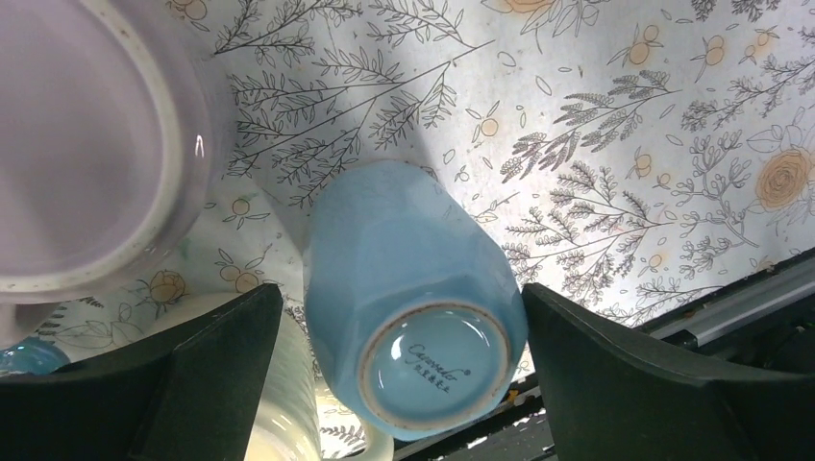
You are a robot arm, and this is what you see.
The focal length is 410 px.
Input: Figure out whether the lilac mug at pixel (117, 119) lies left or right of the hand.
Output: left
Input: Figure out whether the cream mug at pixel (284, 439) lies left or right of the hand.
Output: left
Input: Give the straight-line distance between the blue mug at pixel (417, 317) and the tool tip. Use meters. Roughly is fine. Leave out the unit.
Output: 0.04
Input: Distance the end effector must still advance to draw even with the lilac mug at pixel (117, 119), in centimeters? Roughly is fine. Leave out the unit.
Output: 1
